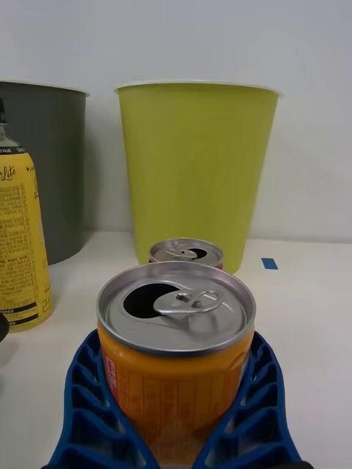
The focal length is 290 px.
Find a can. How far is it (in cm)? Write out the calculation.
Position in the image: (197, 251)
Edges: (151, 248), (222, 255)
Size in pixels = sqrt((222 - 151)^2 + (255 - 248)^2) = 71 px
True size: about 5.1 cm
Depth = focal length * true size / size in pixels = 290 * 5.1 / 71 = 20.8 cm
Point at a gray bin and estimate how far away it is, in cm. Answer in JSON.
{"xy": [53, 127], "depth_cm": 34.1}
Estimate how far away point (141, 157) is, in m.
0.33
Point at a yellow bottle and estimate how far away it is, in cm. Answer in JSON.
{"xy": [25, 283], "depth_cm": 25.9}
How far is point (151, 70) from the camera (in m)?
0.43
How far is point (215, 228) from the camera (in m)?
0.35
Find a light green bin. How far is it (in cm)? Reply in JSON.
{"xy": [199, 160], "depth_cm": 30.7}
